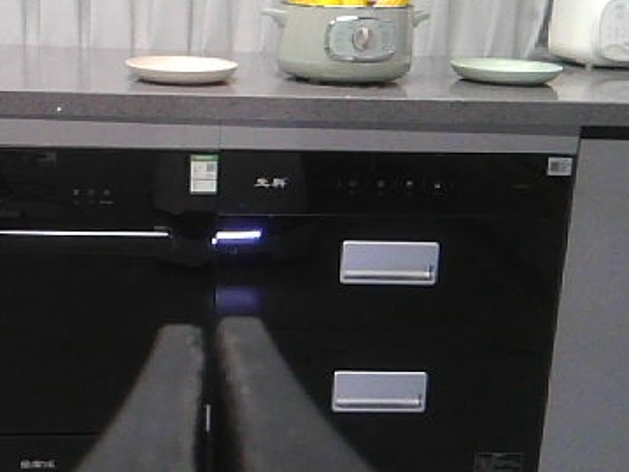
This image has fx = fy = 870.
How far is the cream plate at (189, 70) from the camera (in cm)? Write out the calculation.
Actual size ≈ 18.3 cm
Endpoints: (128, 70), (237, 70)
Size in pixels = 237 − 128 = 109 px
Depth = focal length × actual size ÷ size in pixels = 870 × 18.3 ÷ 109 = 146.1 cm
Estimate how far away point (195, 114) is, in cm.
136.5
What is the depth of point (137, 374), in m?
1.466
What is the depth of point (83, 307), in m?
1.426
